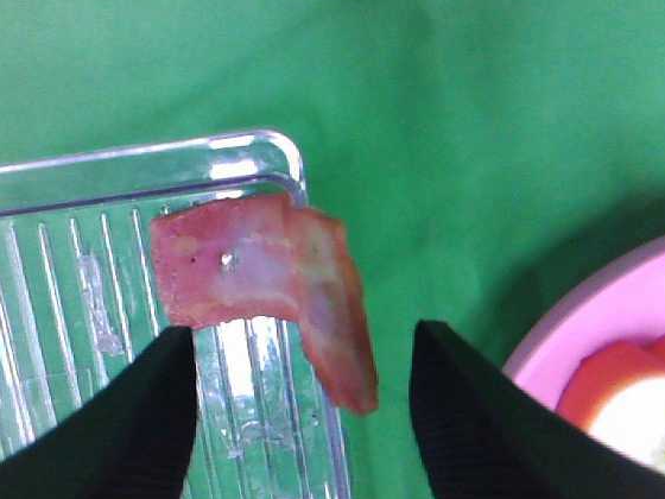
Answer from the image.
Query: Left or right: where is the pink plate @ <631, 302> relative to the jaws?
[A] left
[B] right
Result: B
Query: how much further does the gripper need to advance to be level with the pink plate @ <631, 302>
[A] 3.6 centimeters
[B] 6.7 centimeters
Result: B
